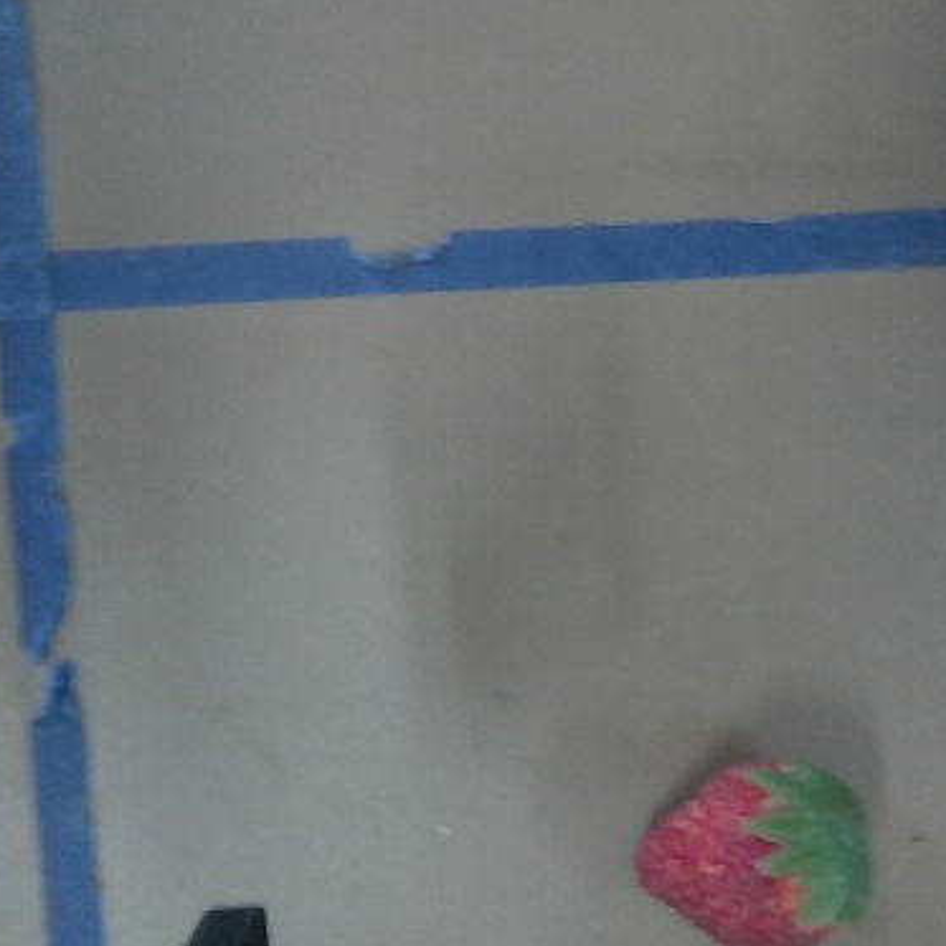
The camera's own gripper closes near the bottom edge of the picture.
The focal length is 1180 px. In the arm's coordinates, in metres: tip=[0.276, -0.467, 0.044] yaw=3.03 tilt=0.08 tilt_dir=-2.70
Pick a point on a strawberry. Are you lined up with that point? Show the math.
Strawberry: at (762, 861)
Where the gripper would land: (582, 809)
Offset right in the image ≈ 0.025 m
Offset up in the image ≈ 0.000 m
Image right, in the arm's axes = (cos(yaw), sin(yaw)) = (cos(3.03), sin(3.03)) = (-0.994, 0.111)
Image up, in the arm's axes = (-sin(yaw), cos(yaw)) = (-0.111, -0.994)
Move = offset right × image right + offset up × image up = 0.025 × (-0.994, 0.111) + 0.000 × (-0.111, -0.994) = (-0.025, 0.003) m
Target = tip + move = (0.276, -0.467) + (-0.025, 0.003) = (0.251, -0.464) m
Distance to move = √((-0.025)² + 0.003²) = 0.025 m
Lined up (within 0.02 m)? 0.025 ≥ 0.02, so no
